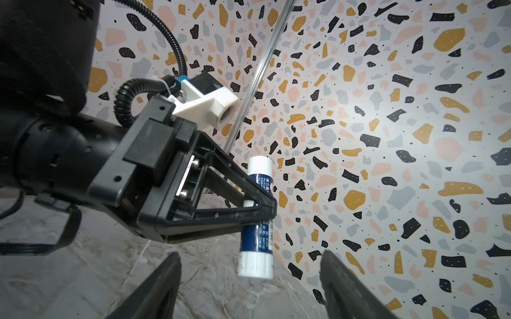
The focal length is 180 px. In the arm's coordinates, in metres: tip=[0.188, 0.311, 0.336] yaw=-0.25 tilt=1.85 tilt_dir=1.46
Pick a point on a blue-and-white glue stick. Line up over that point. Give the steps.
Blue-and-white glue stick: pixel (256, 247)
Going straight down, the gripper lands: below the image
Error right in the image: about 0.009 m
Error up in the image: about 0.029 m
Image right, in the arm's axes = (cos(yaw), sin(yaw)) = (cos(-0.25), sin(-0.25)) = (0.969, -0.247)
Image up, in the arm's axes = (-sin(yaw), cos(yaw)) = (0.247, 0.969)
Move = error right * image right + error up * image up = 0.009 * (0.969, -0.247) + 0.029 * (0.247, 0.969) = (0.016, 0.026) m
Goal = tip + move = (0.188, 0.311) + (0.016, 0.026) = (0.204, 0.337) m
Length of the move = sqrt(0.016^2 + 0.026^2) = 0.031 m
Lined up before moving (within 0.02 m)? 0.031 >= 0.02, so no
